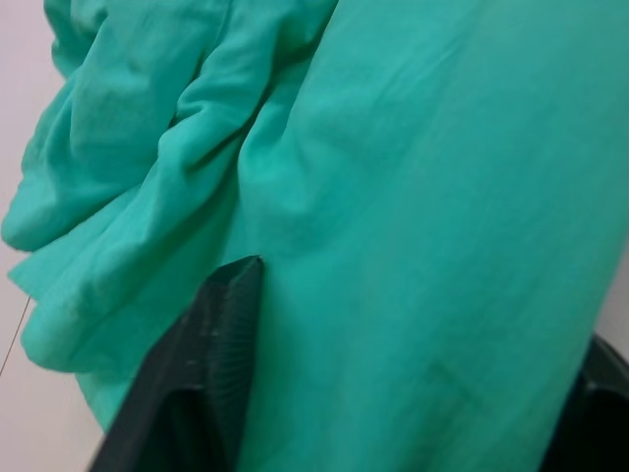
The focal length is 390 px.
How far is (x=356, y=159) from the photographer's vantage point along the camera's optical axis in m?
0.086

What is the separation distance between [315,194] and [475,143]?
0.037 metres

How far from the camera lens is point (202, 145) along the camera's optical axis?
99 mm

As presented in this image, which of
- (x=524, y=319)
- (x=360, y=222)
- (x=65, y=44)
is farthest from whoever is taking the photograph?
(x=65, y=44)

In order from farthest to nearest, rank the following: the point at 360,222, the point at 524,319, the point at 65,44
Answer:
the point at 65,44 → the point at 360,222 → the point at 524,319

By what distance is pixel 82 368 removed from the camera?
0.329 feet

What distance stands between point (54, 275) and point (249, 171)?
0.064m

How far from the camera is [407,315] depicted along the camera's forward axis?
0.061 m

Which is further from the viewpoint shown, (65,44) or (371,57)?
(65,44)

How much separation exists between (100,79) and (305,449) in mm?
106

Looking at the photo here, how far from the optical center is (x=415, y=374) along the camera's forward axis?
2.31 inches

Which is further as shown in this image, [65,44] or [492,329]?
[65,44]

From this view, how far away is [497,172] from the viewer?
0.060 metres

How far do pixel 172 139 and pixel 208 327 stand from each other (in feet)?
0.173

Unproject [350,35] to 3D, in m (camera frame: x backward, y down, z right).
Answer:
(-0.090, -0.046, 0.009)

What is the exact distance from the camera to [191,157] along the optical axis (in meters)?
0.097

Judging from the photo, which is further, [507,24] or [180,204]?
[180,204]

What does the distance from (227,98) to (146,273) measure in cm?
5.0

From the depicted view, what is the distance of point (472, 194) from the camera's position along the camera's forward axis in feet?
0.201

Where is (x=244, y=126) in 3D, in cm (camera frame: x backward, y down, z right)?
(-10.5, -2.9, -1.9)

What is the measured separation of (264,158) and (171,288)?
0.042m

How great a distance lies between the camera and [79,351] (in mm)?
97

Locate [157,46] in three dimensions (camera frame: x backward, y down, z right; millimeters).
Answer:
(-100, -49, -40)
